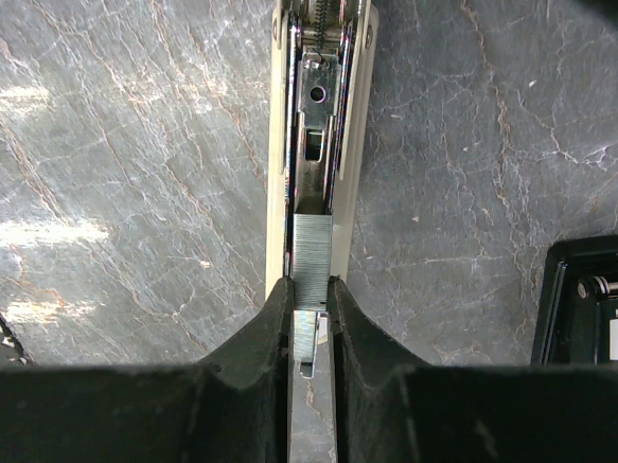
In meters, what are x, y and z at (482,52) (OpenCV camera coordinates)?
(0.056, -0.057, 0.131)

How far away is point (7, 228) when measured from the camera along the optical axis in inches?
7.49

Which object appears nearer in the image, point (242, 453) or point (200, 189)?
point (242, 453)

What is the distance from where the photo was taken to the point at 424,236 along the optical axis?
17.3 cm

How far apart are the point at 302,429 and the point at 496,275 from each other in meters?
0.17

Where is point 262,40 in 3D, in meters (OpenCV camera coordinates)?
(-0.015, -0.062, 0.135)

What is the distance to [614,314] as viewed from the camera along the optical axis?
145 millimetres

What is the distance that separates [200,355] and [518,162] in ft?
0.61

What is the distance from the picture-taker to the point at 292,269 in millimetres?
143

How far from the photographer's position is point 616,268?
159 mm

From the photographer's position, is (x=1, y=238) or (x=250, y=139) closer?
(x=250, y=139)

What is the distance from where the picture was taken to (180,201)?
174mm

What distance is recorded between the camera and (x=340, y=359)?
0.08 m

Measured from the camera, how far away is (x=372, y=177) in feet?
0.52

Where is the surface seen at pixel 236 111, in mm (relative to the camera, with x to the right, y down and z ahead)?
(-26, -43, 149)

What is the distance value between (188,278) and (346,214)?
87 mm

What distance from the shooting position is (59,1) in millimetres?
133

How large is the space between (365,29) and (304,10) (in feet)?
0.05

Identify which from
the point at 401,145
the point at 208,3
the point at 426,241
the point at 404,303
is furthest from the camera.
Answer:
the point at 404,303

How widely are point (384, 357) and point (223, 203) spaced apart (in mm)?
112

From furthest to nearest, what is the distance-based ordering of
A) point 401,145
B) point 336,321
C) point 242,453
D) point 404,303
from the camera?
point 404,303 > point 401,145 > point 336,321 > point 242,453

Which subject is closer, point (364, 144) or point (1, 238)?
point (364, 144)

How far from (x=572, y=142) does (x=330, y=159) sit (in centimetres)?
8.9
